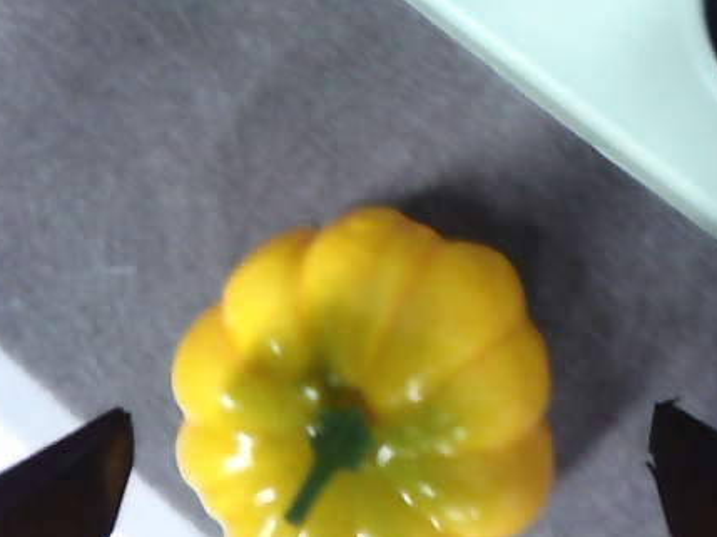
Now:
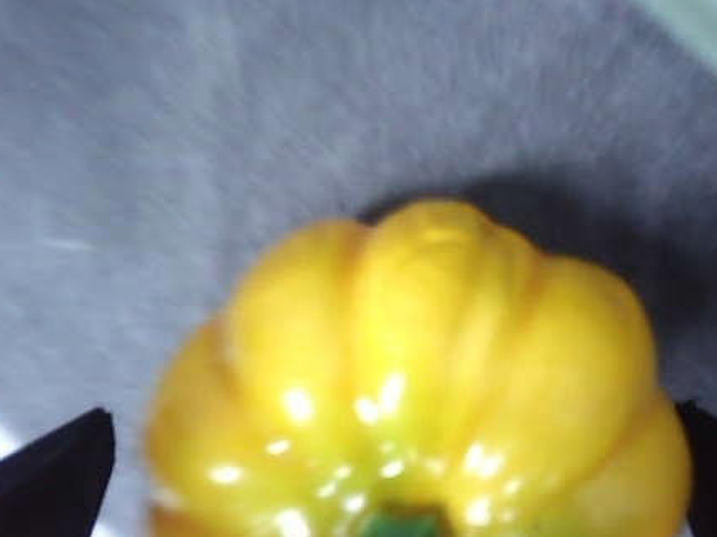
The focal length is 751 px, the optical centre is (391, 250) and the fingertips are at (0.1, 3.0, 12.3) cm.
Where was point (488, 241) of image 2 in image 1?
[398, 229]
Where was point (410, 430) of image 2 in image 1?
[344, 353]
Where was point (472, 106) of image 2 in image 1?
[403, 141]
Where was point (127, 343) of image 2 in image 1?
[166, 342]
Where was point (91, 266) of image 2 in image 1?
[137, 285]
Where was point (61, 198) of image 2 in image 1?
[112, 235]
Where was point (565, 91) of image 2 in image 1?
[469, 124]
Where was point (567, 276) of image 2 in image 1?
[456, 250]
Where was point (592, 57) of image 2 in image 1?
[486, 98]
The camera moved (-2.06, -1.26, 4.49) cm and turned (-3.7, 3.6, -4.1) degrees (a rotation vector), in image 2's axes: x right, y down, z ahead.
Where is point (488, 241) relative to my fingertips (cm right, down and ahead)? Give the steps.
Same point in image 1: (398, 229)
Lens distortion: small
Corrected for the turn = (398, 229) rotated by (3.7, -3.6, 4.1) degrees = (354, 179)
Shift in x = 354 - 488 = -134 px
Pixels from centre = 354 - 391 = -37 px
Depth = (focal length * move right - pixels from centre * move ahead) / shift = (751 * (-2.06) - (-37) * 4.49) / (-134) = (-1547.06 - (-166.13)) / (-134) = -1380.93 / (-134) = 10.3 cm
Right of the camera = (x - centre x) * depth / focal length = (488 - 391) * 10.3 / 751 = 1.3 cm
Down from the camera = (y - centre y) * depth / focal length = (241 - 250) * 10.3 / 751 = -0.1 cm
Offset = (right, down, depth) - fingertips = (1.3, -0.1, 10.3) - (0.1, 3.0, 12.3) = (1.2, -3.1, -2.0) cm
Would the fingertips close on that exact spot? no
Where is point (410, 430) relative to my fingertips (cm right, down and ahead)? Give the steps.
Same point in image 1: (344, 353)
Lens distortion: small
Corrected for the turn = (344, 353) rotated by (3.7, -3.6, 4.1) degrees = (291, 299)
Shift in y = 299 - 430 = -131 px
Pixels from centre = 299 - 250 = 49 px
Depth = (focal length * move down - pixels from centre * move ahead) / shift = (751 * (-1.26) - 49 * 4.49) / (-131) = (-946.26 - 220.01) / (-131) = -1166.27 / (-131) = 8.9 cm
Right of the camera = (x - centre x) * depth / focal length = (410 - 391) * 8.9 / 751 = 0.2 cm
Down from the camera = (y - centre y) * depth / focal length = (430 - 250) * 8.9 / 751 = 2.1 cm
Offset = (right, down, depth) - fingertips = (0.2, 2.1, 8.9) - (0.1, 3.0, 12.3) = (0.1, -0.9, -3.4) cm
Would the fingertips close on that exact spot? no
